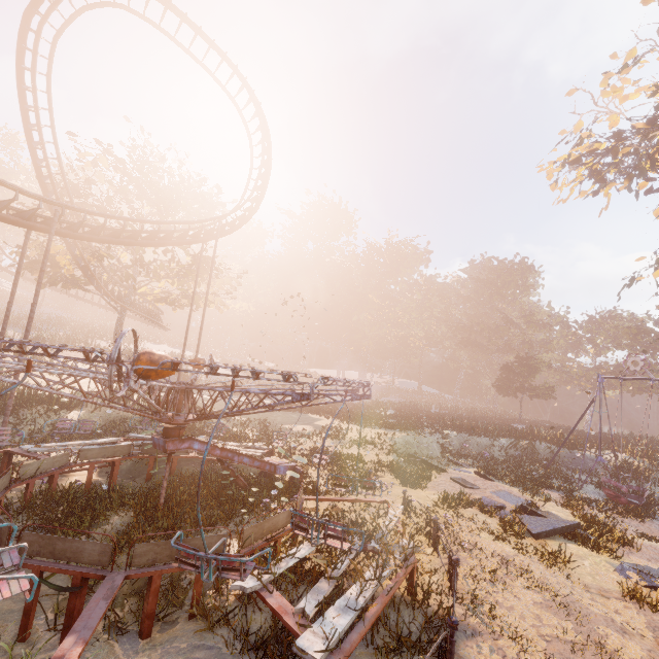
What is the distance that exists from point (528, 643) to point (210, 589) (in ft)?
18.8

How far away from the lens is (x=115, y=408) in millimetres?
6797

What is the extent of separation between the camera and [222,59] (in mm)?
19844

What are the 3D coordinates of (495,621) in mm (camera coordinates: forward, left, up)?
(5973, -3014, -5291)

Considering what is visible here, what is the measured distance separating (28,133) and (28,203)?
163ft

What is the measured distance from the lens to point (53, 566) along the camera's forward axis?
16.7 ft

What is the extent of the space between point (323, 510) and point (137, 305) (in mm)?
28509

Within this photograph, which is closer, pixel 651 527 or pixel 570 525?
pixel 570 525

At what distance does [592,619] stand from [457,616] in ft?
9.26

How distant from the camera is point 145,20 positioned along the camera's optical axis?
1892 cm

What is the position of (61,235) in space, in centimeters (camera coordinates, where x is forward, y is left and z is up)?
(1443, 1175, 413)

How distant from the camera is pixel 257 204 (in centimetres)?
2219

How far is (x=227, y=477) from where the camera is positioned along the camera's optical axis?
11570 mm

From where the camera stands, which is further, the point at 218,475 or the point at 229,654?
the point at 218,475

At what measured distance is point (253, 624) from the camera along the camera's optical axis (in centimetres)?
529

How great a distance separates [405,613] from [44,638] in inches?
234

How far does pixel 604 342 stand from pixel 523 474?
166 feet

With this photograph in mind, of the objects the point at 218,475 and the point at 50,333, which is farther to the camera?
the point at 50,333

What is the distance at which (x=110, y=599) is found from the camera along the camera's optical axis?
457 centimetres

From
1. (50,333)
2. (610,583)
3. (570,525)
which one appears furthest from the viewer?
(50,333)

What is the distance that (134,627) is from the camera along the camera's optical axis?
5375 millimetres

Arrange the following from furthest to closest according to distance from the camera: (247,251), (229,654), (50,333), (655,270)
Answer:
1. (247,251)
2. (50,333)
3. (655,270)
4. (229,654)

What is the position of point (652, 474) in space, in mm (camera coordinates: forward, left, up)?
(21797, -21354, -9570)
